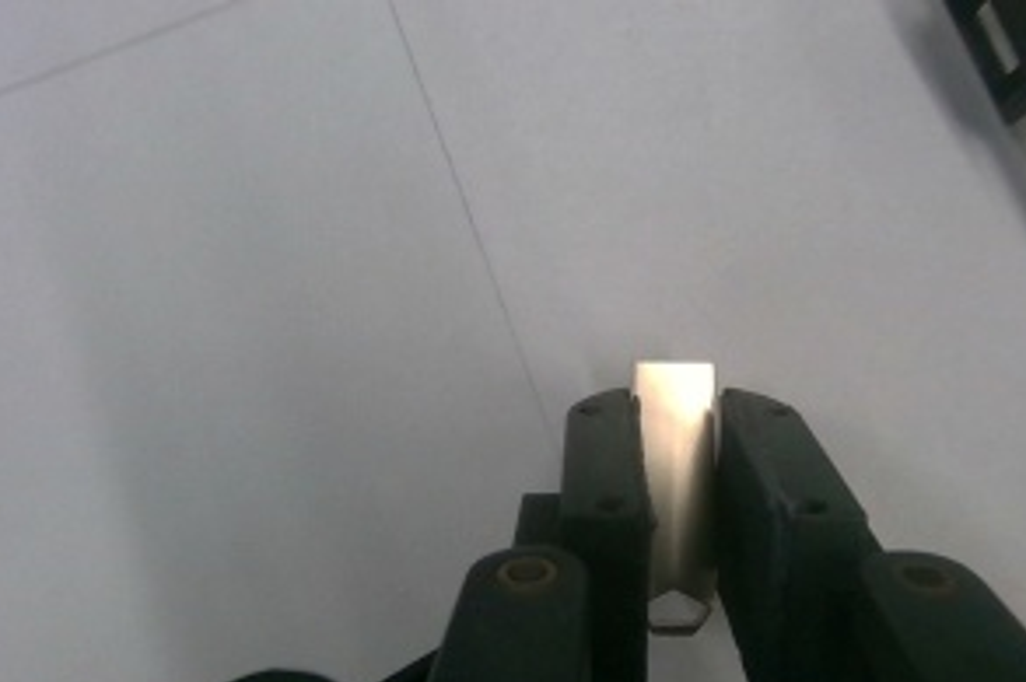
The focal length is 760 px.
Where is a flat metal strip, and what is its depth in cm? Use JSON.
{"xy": [674, 473], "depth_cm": 9.4}
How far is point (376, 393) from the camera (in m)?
0.129
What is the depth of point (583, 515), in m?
0.073
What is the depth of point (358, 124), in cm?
13.6
